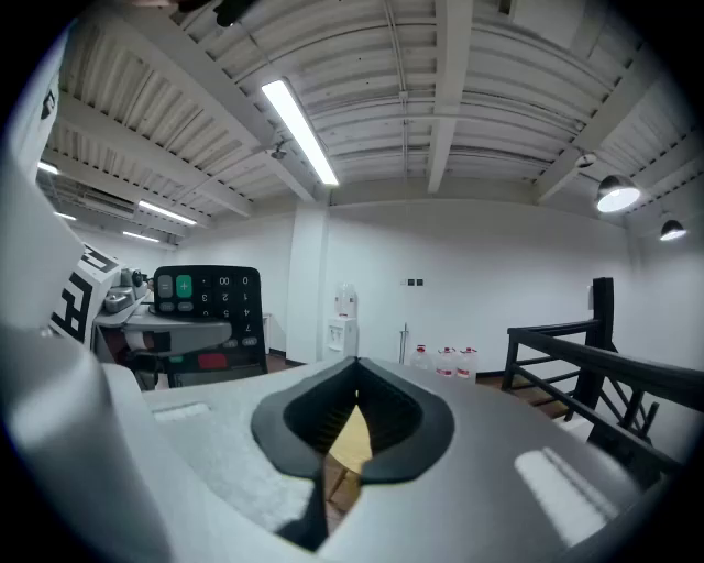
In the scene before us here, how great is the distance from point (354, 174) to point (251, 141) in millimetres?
1404

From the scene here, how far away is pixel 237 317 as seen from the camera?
0.462 feet

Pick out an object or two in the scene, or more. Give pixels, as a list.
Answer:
- table (353,439)

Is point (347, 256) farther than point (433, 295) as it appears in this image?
Yes

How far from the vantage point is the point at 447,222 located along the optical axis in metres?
2.010

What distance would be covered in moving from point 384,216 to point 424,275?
98.9cm

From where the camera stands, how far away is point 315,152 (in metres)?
1.163

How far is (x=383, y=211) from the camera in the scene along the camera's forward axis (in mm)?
2245

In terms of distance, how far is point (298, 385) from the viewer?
0.072m

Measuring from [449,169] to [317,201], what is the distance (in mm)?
1951

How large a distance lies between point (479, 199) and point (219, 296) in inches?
108.48

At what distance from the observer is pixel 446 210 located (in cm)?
201.8

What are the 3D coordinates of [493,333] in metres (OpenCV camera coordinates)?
(1.763, 0.712, 1.724)

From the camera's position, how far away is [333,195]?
2428 mm

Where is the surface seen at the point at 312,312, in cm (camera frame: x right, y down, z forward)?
(-59.3, 46.3, 217.2)

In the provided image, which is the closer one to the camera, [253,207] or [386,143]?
[386,143]

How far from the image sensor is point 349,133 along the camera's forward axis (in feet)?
4.785

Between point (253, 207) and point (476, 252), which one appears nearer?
point (476, 252)
